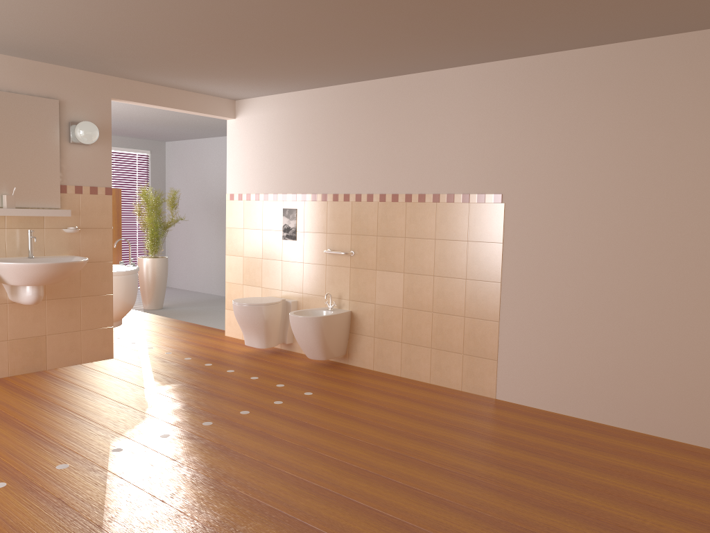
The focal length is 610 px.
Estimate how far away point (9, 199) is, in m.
4.255
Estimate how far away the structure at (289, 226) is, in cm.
541.5
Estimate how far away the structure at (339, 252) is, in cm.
501.8
